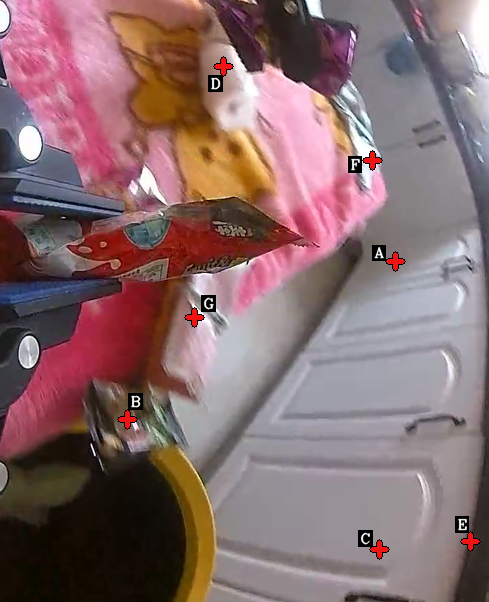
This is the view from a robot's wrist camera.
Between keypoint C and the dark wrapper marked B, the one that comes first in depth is the dark wrapper marked B.
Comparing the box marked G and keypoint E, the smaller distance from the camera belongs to the box marked G.
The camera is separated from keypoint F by 0.738 m.
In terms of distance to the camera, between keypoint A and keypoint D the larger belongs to keypoint A.
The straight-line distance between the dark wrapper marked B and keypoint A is 1.591 m.
